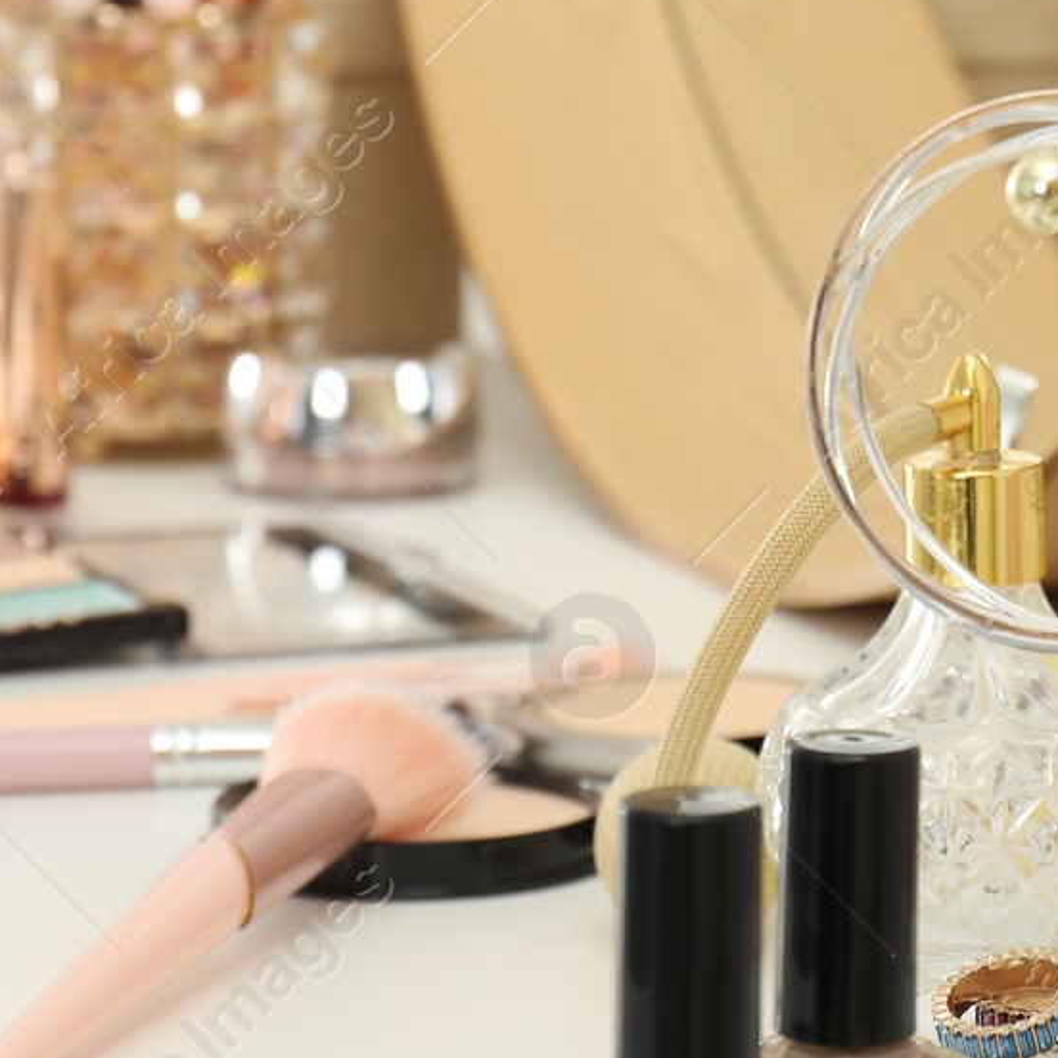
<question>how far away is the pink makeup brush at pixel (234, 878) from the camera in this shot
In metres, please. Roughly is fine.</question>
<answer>0.84</answer>
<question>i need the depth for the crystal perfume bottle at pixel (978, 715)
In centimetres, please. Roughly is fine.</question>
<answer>84</answer>
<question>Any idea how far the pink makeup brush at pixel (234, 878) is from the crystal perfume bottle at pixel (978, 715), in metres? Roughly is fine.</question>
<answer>0.14</answer>
